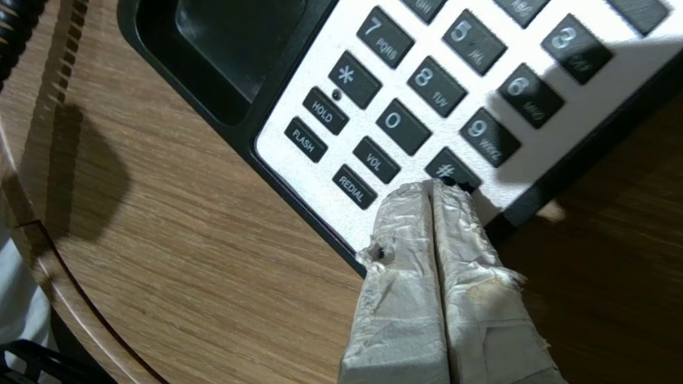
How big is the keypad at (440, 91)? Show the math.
Actual size ≈ 1.4 cm
Endpoints: (417, 68), (455, 106)
Size in the image = √((455 - 417)² + (106 - 68)²) = 54 px
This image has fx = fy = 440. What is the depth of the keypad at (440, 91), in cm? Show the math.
Depth = focal length × actual size / size in the image = 440 × 1.4 / 54 = 11.4 cm
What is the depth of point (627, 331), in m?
0.153
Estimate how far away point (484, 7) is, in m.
0.109
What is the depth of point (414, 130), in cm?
12.4
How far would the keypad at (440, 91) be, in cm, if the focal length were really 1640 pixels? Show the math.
Depth = focal length × actual size / size in the image = 1640 × 1.4 / 54 = 42.5 cm
